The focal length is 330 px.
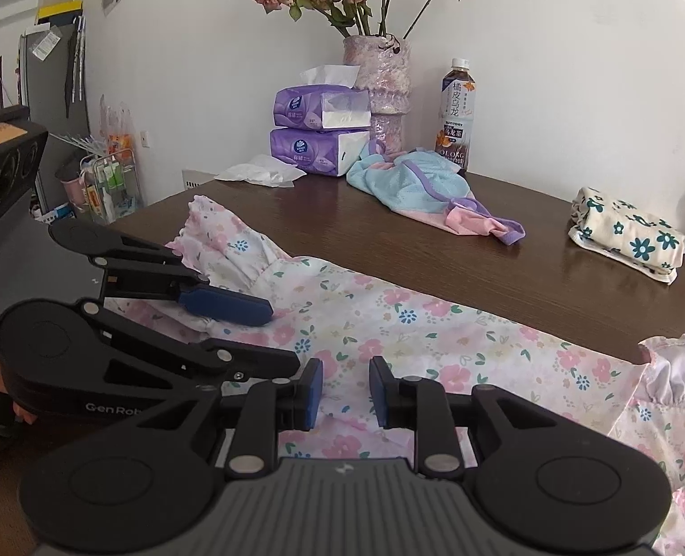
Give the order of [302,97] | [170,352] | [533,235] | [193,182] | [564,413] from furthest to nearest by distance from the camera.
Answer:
1. [193,182]
2. [302,97]
3. [533,235]
4. [564,413]
5. [170,352]

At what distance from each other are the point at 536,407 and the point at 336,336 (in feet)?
0.440

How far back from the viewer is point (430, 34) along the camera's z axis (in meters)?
0.499

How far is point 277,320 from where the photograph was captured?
0.209 metres

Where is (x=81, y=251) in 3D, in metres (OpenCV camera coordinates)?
(-0.134, -0.015, 0.133)

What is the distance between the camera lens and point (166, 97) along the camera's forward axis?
3.548ft

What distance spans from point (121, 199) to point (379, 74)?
5.073 feet

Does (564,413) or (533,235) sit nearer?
(564,413)

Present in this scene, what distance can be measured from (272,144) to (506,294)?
444 mm

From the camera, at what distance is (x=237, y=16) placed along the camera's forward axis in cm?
72.7

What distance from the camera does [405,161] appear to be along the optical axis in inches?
17.32

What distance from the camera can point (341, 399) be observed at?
161mm

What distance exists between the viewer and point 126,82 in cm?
120.9

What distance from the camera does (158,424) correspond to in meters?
0.066

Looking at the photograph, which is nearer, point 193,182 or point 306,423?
point 306,423

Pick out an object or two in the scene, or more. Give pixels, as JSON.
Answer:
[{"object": "grey metal cabinet", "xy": [42, 86]}, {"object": "small wire storage rack", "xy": [109, 184]}]

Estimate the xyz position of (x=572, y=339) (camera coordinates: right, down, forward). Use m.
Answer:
(0.173, 0.045, 0.205)

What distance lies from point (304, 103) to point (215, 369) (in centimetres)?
44.2
